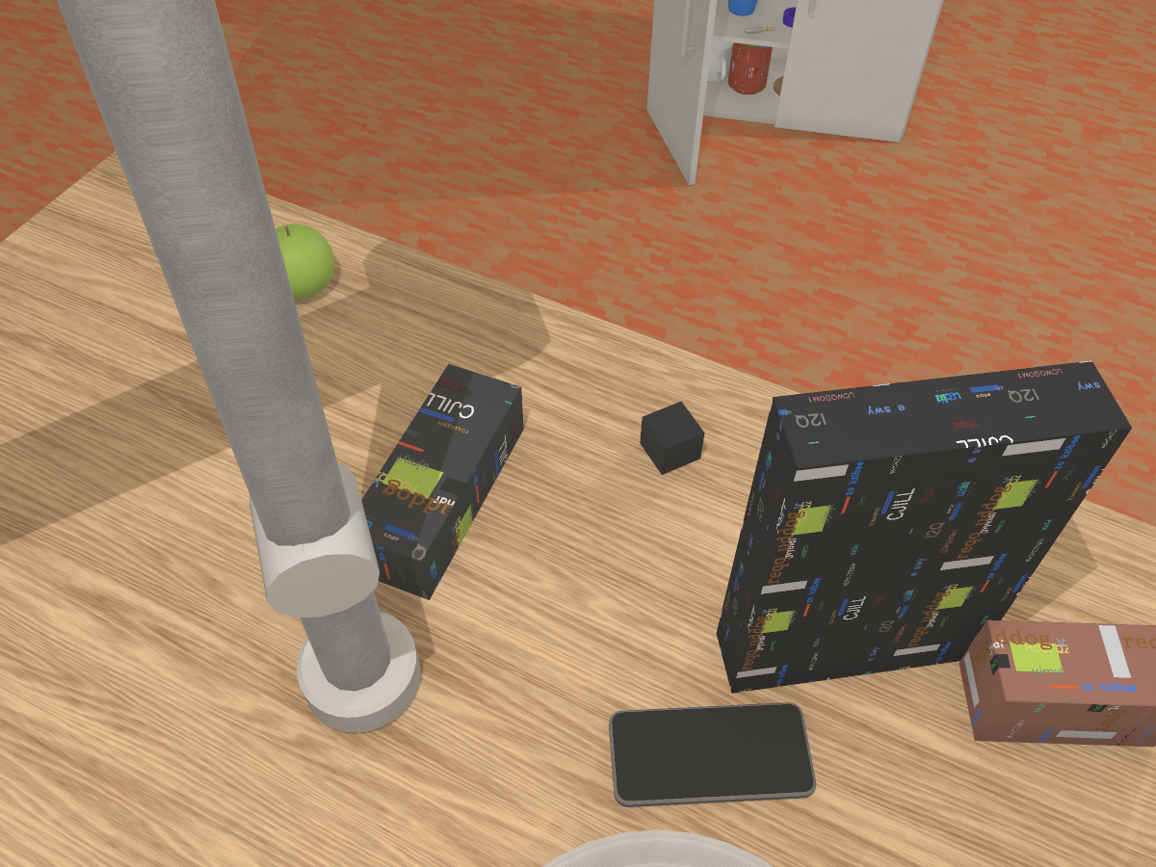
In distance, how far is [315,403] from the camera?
0.530 m

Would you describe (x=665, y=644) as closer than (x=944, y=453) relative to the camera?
No

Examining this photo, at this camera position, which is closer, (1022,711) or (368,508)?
(1022,711)

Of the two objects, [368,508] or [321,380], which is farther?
[321,380]

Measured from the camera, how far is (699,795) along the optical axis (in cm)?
73.1

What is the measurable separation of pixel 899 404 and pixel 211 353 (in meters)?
0.360

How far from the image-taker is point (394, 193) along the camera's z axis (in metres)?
2.267

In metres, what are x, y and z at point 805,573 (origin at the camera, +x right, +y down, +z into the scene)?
(0.140, 0.086, 0.655)

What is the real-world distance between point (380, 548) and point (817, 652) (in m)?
0.326

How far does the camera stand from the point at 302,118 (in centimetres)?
242.5

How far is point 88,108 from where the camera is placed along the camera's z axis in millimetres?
2441

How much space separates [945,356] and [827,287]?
26.8 centimetres

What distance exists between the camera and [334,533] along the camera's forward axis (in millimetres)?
602

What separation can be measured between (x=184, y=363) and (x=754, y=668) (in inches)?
23.03

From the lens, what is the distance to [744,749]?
2.463ft

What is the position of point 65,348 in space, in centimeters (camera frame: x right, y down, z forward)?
(-47.7, -7.9, 99.0)

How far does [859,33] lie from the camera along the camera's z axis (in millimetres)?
2200
